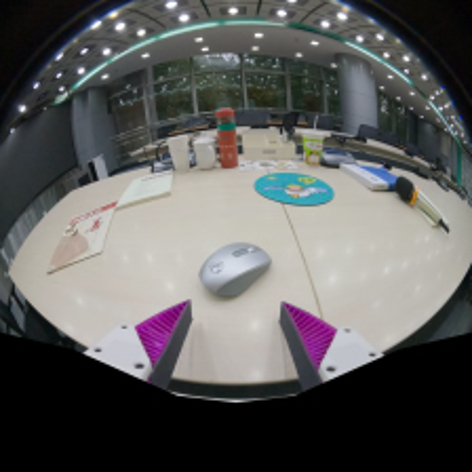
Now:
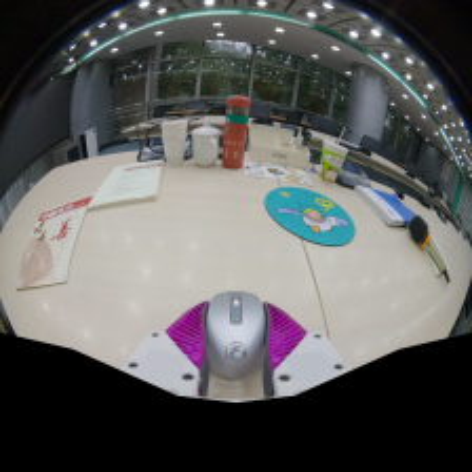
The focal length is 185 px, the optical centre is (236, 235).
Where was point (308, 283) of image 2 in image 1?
[285, 228]
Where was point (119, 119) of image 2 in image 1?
[124, 144]
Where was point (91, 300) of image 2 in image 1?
[123, 257]
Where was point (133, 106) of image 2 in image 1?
[136, 130]
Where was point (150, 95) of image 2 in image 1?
[151, 118]
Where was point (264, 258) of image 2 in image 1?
[251, 216]
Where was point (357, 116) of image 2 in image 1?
[350, 107]
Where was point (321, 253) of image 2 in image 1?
[298, 211]
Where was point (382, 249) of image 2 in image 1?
[362, 206]
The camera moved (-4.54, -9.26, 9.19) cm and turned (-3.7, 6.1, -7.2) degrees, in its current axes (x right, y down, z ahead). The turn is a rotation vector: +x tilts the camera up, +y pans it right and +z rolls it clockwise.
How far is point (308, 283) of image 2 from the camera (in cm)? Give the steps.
In image 1: (285, 228)
Lens distortion: too large to triangulate
Depth by eye ~ 24.1 cm
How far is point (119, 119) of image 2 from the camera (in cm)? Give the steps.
In image 1: (124, 144)
Lens distortion: too large to triangulate
Depth by eye ~ 350.0 cm
